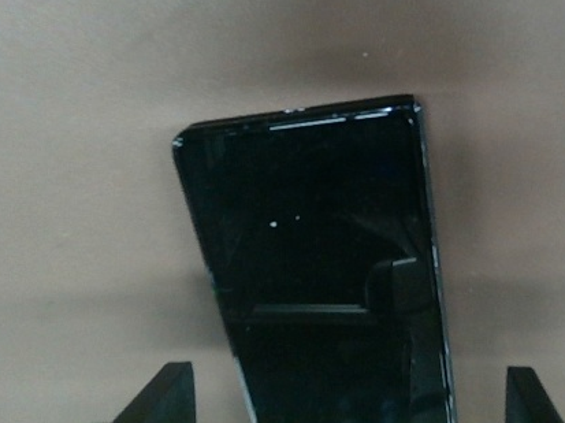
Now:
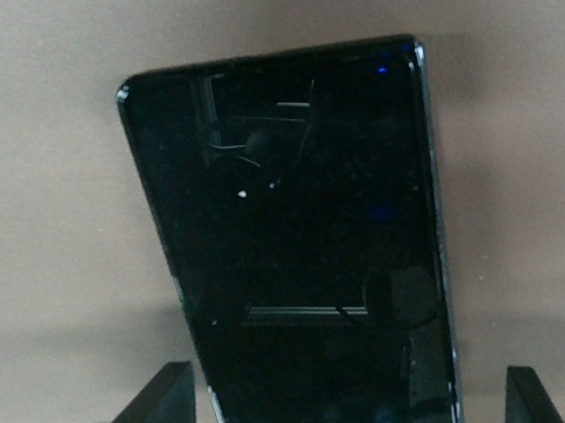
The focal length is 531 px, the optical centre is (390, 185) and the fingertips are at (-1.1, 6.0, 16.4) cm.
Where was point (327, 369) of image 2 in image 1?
[340, 365]
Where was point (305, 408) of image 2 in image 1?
[322, 399]
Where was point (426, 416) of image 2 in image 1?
[425, 410]
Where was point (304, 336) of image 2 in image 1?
[319, 334]
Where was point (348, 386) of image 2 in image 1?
[358, 380]
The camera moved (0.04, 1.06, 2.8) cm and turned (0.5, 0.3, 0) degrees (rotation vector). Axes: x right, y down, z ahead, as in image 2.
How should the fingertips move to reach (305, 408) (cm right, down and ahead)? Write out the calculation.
In image 1: (322, 399)
Lens distortion: small
Corrected for the turn = (322, 399) rotated by (-0.5, -0.3, 0) degrees = (319, 405)
Disparity in x = 319 − 305 = 14 px
Pixels from centre = 319 − 390 = -71 px
Depth = (focal length × move right − pixels from centre × move ahead) ÷ disparity = (531 × 0.04 − (-71) × 2.8) ÷ 14 = (21.24 − (-198.8)) ÷ 14 = 220.04 ÷ 14 = 15.7 cm
Right of the camera = (x − centre x) × depth ÷ focal length = (305 − 390) × 15.7 ÷ 531 = -2.5 cm
Down from the camera = (y − centre y) × depth ÷ focal length = (408 − 185) × 15.7 ÷ 531 = 6.6 cm
From the fingertips = (right, down, depth) − fingertips = (-2.5, 6.6, 15.7) − (-1.1, 6.0, 16.4) = (-1.4, 0.6, -0.7) cm
Between the fingers? yes
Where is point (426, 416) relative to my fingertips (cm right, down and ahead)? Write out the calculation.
In image 1: (425, 410)
Lens distortion: small
Corrected for the turn = (425, 410) rotated by (-0.5, -0.3, 0) degrees = (422, 415)
Disparity in x = 422 − 426 = -4 px, too small to triangulate
Estimated depth ≈ 15.4 cm
Right of the camera = (x − centre x) × depth ÷ focal length = (426 − 390) × 15.4 ÷ 531 = 1.0 cm
Down from the camera = (y − centre y) × depth ÷ focal length = (416 − 185) × 15.4 ÷ 531 = 6.7 cm
From the fingertips = (right, down, depth) − fingertips = (1.0, 6.7, 15.4) − (-1.1, 6.0, 16.4) = (2.1, 0.7, -1.0) cm
Between the fingers? maybe
